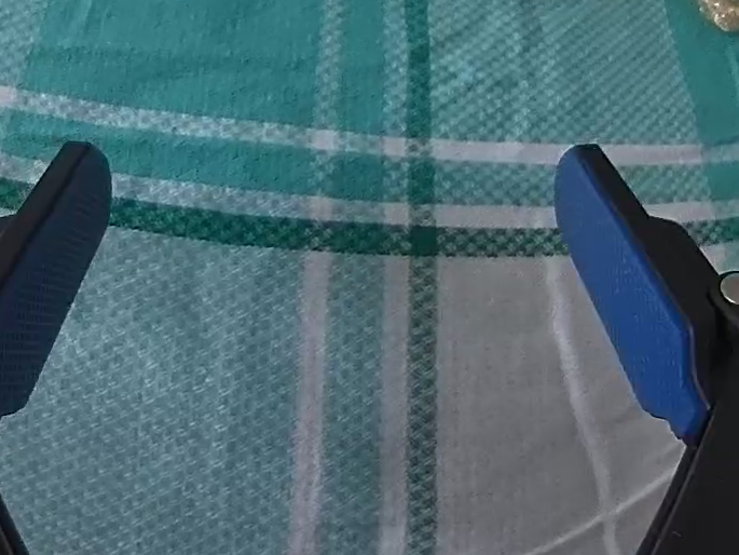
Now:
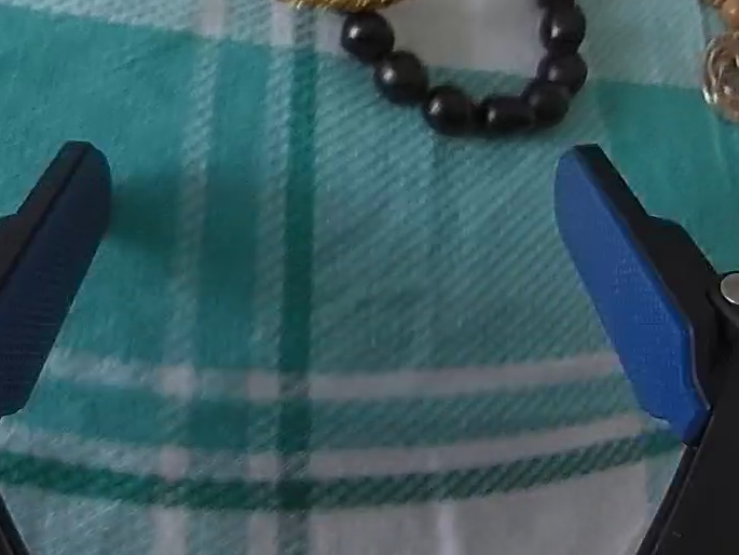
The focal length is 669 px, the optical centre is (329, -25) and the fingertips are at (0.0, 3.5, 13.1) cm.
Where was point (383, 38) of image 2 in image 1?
out of view
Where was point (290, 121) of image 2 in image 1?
out of view
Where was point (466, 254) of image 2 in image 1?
[552, 55]
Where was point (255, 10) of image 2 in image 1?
out of view
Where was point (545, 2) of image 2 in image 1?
out of view
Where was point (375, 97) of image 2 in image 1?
out of view
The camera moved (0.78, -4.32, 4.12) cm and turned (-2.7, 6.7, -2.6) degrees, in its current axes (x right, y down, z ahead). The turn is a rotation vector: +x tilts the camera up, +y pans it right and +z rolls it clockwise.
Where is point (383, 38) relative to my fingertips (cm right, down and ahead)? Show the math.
In image 1: out of view, so can't triangulate
Estimated depth ≈ 14.6 cm
Right of the camera = (x - centre x) × depth / focal length = (383 - 329) × 14.6 / 669 = 1.2 cm
Down from the camera = (y - centre y) × depth / focal length = (38 - (-25)) × 14.6 / 669 = 1.4 cm
Offset = (right, down, depth) - fingertips = (1.2, 1.4, 14.6) - (0.0, 3.5, 13.1) = (1.2, -2.1, 1.5) cm
Between the fingers? no
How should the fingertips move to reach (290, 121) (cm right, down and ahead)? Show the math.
In image 1: out of view, so can't triangulate
Estimated depth ≈ 13.8 cm
Right of the camera = (x - centre x) × depth / focal length = (290 - 329) × 13.8 / 669 = -0.8 cm
Down from the camera = (y - centre y) × depth / focal length = (121 - (-25)) × 13.8 / 669 = 3.0 cm
Offset = (right, down, depth) - fingertips = (-0.8, 3.0, 13.8) - (0.0, 3.5, 13.1) = (-0.8, -0.5, 0.7) cm
Between the fingers? maybe
